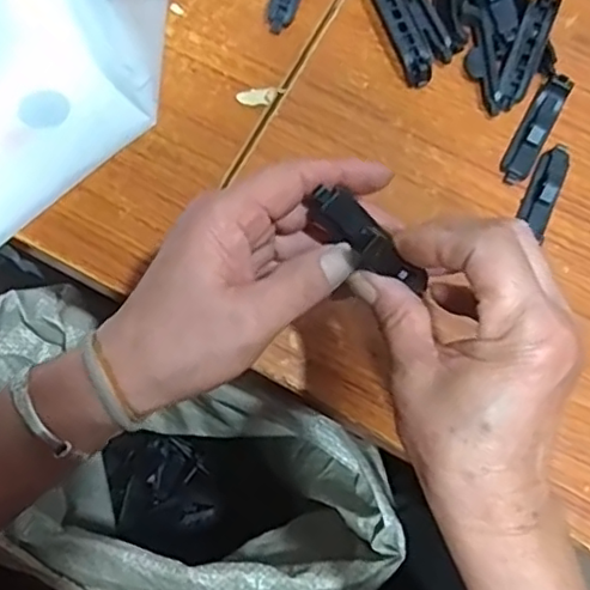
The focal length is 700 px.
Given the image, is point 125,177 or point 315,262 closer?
point 315,262

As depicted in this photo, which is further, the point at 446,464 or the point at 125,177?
the point at 125,177

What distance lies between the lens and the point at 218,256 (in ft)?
0.94

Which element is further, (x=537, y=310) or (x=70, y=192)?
(x=70, y=192)

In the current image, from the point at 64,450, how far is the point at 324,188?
16.0 cm

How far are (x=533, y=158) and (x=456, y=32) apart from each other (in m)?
0.10

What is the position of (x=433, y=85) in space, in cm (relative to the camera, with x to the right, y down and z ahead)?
(8.8, -13.4, 46.3)

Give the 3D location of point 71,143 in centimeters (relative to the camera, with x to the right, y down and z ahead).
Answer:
(-14.1, -9.5, 43.3)

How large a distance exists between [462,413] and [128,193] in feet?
0.83

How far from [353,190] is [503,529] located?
15.5 centimetres

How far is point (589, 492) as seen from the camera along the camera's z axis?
0.40 m

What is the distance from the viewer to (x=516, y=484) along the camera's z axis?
0.908 feet

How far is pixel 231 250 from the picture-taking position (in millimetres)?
290

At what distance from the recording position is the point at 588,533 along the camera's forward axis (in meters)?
0.40

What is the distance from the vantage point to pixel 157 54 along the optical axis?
1.442 ft

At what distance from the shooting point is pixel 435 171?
1.476 ft

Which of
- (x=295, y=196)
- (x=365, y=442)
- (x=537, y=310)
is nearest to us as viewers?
(x=537, y=310)

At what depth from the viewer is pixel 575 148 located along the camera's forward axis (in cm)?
45.8

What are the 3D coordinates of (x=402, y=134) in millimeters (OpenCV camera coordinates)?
(67, -101, 454)

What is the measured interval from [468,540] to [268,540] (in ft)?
0.97

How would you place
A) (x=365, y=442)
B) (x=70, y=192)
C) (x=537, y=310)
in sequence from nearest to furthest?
(x=537, y=310) → (x=70, y=192) → (x=365, y=442)

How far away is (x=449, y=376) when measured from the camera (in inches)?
10.95

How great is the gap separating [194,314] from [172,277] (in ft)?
0.07
